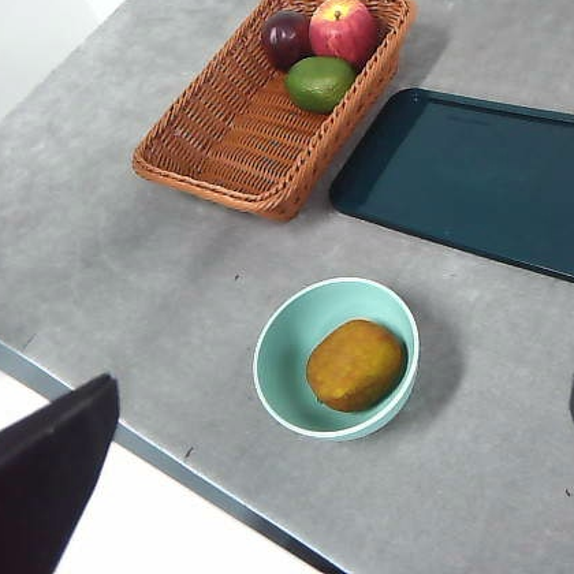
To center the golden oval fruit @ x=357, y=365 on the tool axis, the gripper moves 0.9 centimetres right and 16.3 centimetres down.
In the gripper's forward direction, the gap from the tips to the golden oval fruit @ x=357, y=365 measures 26.7 centimetres.
